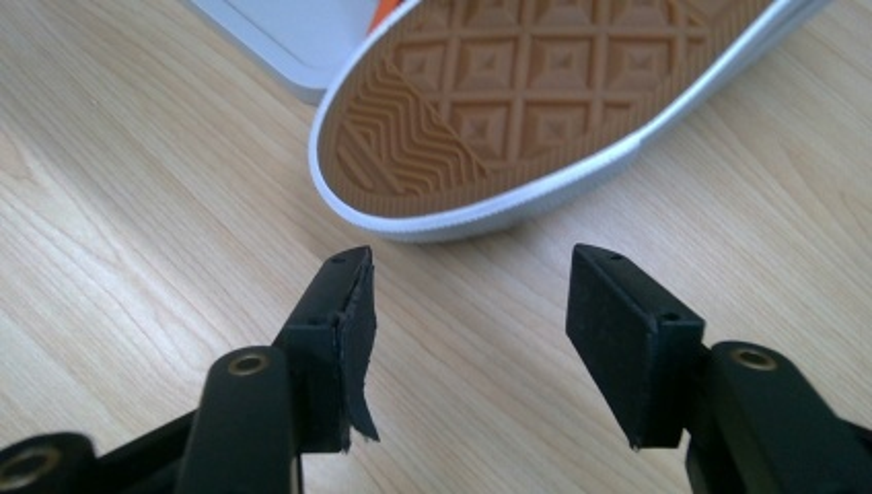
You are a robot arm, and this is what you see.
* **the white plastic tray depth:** 18.8 centimeters
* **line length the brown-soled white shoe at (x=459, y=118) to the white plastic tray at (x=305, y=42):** 8.7 centimeters
